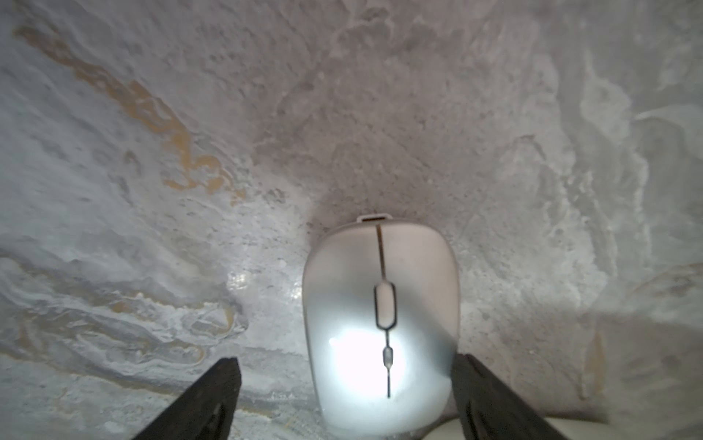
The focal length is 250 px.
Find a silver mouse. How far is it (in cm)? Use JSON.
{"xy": [382, 274], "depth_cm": 8.2}
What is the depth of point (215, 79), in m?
0.073
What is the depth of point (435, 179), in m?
0.087
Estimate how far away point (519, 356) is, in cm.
12.4
